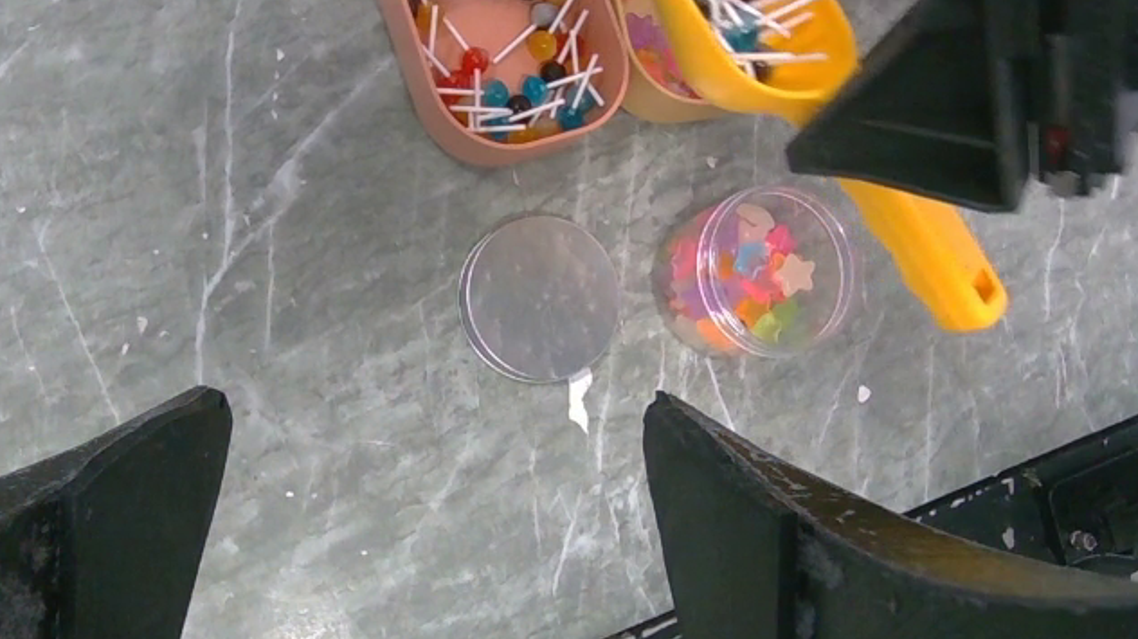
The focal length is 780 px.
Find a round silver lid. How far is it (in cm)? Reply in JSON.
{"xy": [537, 294], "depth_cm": 40.0}
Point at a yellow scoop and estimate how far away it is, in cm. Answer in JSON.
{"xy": [919, 227], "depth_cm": 28.2}
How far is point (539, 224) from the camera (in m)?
0.403
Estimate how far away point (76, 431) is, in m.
0.339
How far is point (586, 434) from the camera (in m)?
0.400
